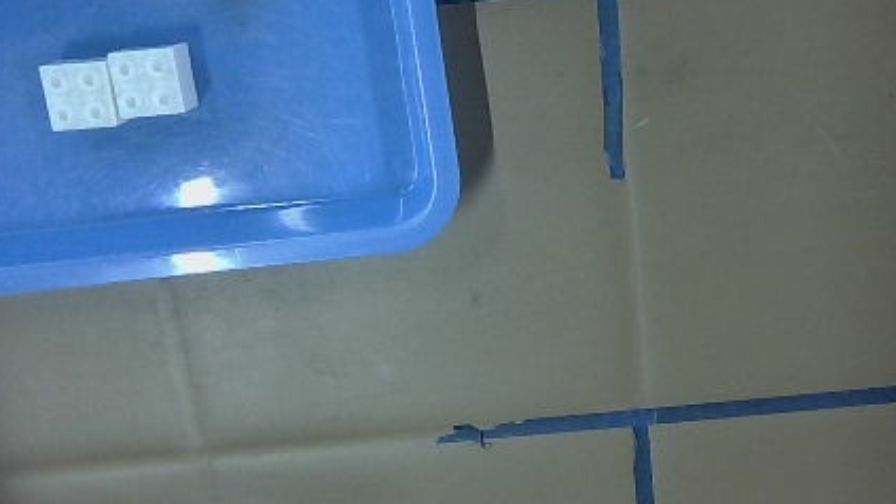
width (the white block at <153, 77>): 3.6 cm
